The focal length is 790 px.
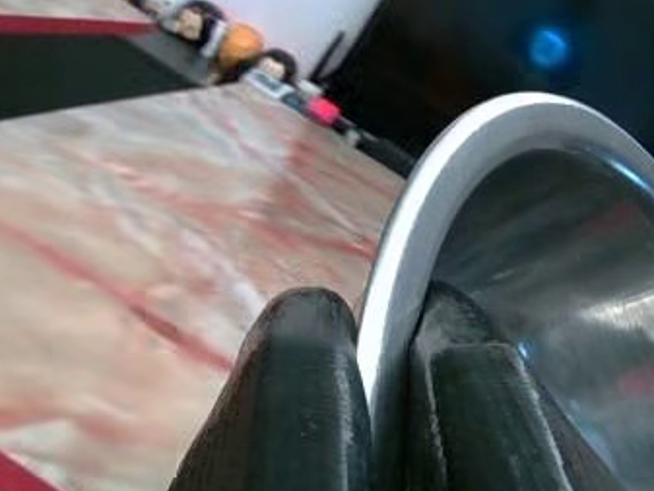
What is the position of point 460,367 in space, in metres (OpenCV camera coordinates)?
(0.012, 0.011, 0.072)

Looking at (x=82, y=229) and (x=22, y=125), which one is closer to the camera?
(x=82, y=229)

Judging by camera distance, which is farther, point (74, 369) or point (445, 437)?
point (74, 369)

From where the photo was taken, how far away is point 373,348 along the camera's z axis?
0.08 m

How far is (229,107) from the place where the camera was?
3.058ft

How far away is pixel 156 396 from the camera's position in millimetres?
347

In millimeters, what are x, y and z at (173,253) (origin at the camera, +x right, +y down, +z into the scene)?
(-95, 5, 488)

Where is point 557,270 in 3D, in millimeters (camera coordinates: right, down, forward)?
(45, 5, 156)

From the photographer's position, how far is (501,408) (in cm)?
6.7

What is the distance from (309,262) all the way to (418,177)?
1.666 feet

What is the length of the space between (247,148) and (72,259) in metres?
0.42

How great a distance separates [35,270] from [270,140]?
54.2 centimetres

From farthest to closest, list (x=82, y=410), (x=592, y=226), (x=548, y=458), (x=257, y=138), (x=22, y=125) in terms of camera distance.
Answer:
(x=257, y=138), (x=22, y=125), (x=82, y=410), (x=592, y=226), (x=548, y=458)

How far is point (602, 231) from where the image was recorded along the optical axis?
0.510 ft

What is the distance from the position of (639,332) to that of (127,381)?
0.786 feet

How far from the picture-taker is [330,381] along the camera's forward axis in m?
0.07

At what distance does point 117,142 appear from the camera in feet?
1.99

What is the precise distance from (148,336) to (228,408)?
0.33 meters

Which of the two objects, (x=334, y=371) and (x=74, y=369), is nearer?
(x=334, y=371)

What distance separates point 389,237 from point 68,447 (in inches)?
9.23

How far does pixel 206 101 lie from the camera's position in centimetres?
89.9

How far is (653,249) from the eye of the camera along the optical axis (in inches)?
6.34

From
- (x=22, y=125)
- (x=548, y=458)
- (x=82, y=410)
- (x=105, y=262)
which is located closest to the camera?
(x=548, y=458)
